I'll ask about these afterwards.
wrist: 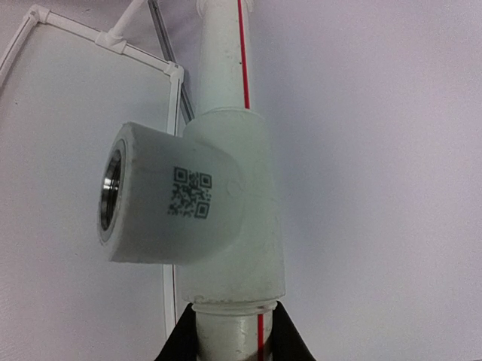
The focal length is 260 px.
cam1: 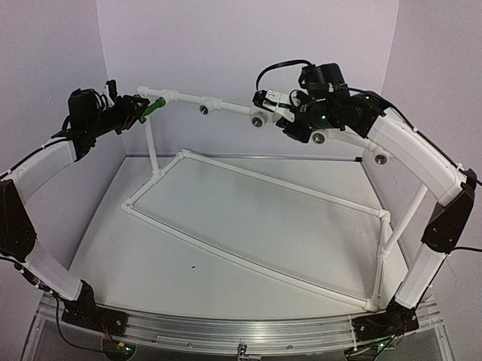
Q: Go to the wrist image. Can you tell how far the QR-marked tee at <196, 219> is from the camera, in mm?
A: 65
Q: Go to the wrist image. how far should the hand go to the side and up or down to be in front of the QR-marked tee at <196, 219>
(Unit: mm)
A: left 12, up 50
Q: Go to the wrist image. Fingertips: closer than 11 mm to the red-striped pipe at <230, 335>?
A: no
